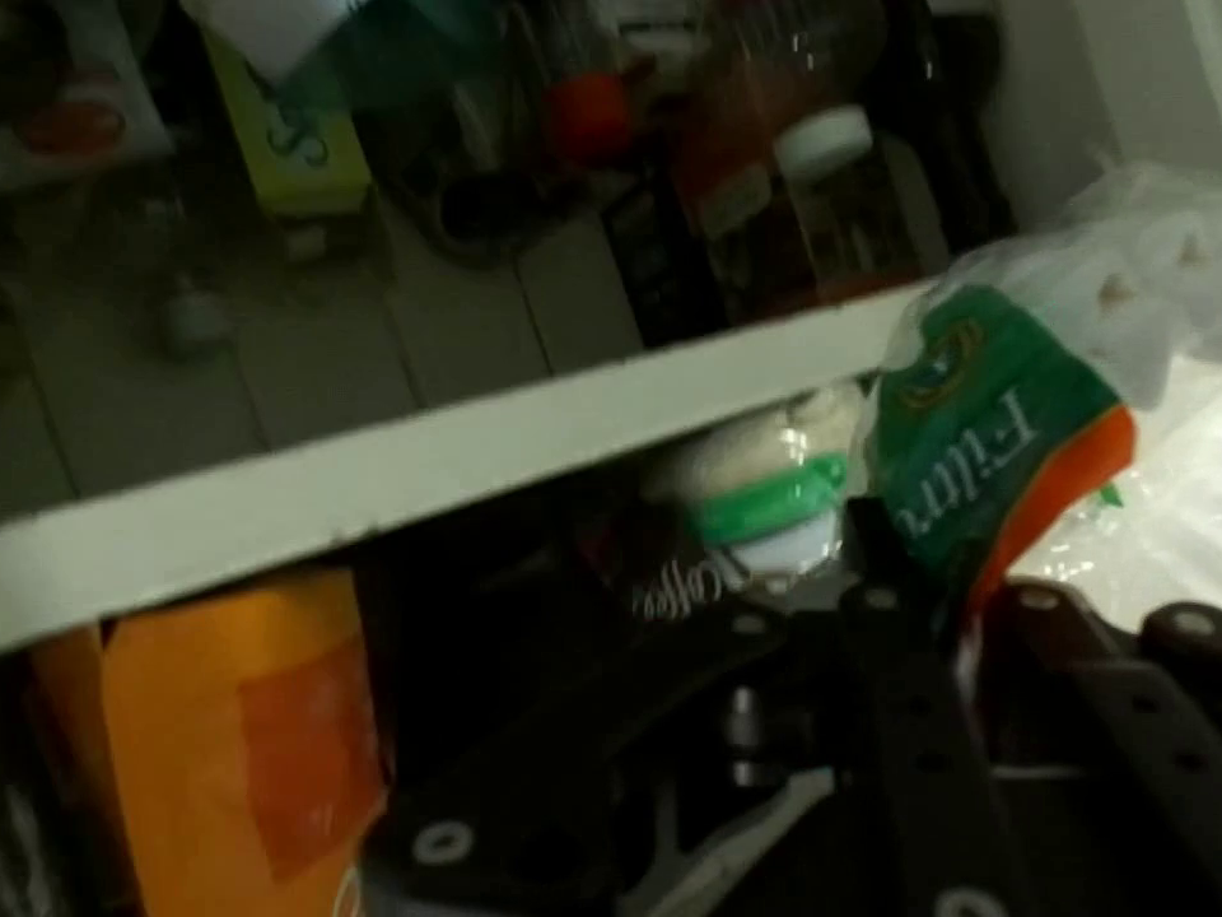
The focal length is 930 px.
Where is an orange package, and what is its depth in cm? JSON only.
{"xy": [211, 708], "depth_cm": 19.4}
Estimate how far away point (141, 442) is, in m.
0.453
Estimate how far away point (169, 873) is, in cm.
18.3
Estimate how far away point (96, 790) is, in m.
0.183
